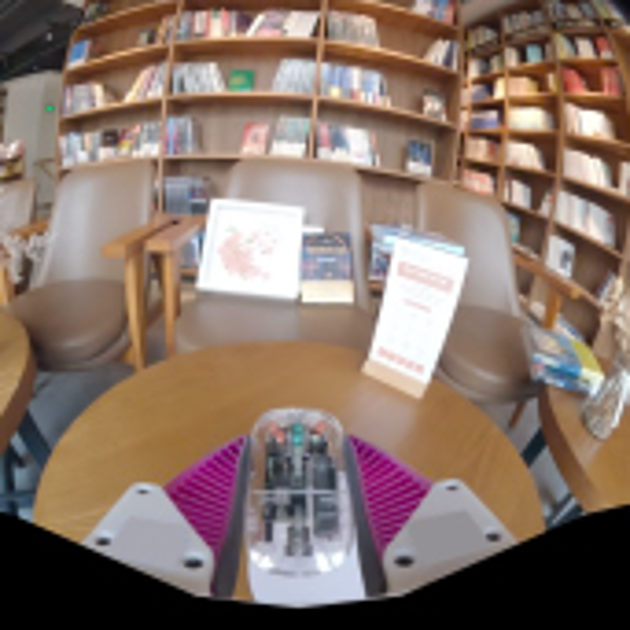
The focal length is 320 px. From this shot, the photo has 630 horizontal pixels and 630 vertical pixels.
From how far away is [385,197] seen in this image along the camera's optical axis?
6.945 ft

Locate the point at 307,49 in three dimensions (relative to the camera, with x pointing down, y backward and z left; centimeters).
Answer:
(-158.7, -143.0, 1.8)

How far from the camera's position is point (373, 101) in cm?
153.5

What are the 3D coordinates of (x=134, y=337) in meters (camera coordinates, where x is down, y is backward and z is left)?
(0.061, -0.794, 0.499)

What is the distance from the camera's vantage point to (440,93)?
1.569 meters

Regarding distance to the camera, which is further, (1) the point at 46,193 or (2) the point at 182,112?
(1) the point at 46,193

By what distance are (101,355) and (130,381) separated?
402 mm

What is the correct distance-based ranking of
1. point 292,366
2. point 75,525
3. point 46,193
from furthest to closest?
1. point 46,193
2. point 292,366
3. point 75,525

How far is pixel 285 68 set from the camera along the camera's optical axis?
1.422m

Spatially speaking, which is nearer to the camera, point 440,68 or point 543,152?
point 440,68

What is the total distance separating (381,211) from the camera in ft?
7.127

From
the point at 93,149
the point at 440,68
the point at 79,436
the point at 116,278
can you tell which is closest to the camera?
the point at 79,436

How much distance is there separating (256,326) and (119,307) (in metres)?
0.410

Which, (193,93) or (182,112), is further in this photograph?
(182,112)

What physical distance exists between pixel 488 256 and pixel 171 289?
109.3 cm

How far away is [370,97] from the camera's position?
5.002ft

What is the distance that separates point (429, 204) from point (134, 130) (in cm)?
184.8

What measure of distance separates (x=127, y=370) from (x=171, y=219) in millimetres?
720

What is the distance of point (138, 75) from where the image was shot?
1.455m

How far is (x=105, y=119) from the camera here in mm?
1560

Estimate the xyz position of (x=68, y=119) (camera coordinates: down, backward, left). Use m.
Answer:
(-1.348, -1.357, 1.660)

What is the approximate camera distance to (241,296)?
0.927 meters

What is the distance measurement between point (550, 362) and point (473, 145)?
342.7cm
